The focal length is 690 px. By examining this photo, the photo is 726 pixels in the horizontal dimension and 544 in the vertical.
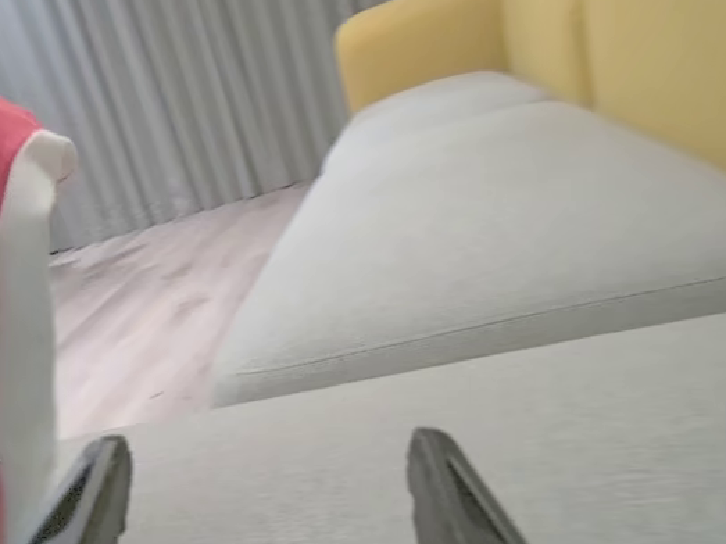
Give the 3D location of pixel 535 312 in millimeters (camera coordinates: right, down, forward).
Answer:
(140, 36, 595)

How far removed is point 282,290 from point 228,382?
148 millimetres

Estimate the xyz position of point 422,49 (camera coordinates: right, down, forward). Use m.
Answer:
(0.206, -0.814, 2.810)

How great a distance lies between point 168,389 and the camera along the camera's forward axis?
1.53 meters

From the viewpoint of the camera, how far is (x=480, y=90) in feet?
6.72

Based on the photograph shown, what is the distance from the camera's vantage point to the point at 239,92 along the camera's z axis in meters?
3.76

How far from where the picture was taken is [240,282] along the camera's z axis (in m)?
2.26

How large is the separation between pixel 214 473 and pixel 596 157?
0.70 metres

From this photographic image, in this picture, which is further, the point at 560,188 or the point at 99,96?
the point at 99,96

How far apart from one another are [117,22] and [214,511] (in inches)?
150.54

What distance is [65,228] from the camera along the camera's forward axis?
12.982ft

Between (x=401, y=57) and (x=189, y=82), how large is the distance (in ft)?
4.60

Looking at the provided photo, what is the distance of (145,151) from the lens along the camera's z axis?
3849mm

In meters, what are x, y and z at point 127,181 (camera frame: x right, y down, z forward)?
(-1.338, -0.520, 3.893)

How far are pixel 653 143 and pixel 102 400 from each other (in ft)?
4.08

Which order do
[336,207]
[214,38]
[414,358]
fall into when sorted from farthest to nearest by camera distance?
[214,38] > [336,207] > [414,358]

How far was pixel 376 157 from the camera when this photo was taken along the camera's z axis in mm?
1394

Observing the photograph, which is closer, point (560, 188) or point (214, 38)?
point (560, 188)

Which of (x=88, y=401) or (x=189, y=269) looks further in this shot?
(x=189, y=269)

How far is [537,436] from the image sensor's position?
0.32 meters

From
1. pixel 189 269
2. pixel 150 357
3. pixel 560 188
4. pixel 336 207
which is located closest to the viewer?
pixel 560 188

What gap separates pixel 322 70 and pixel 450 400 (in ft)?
11.53

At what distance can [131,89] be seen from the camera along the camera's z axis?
376.3cm
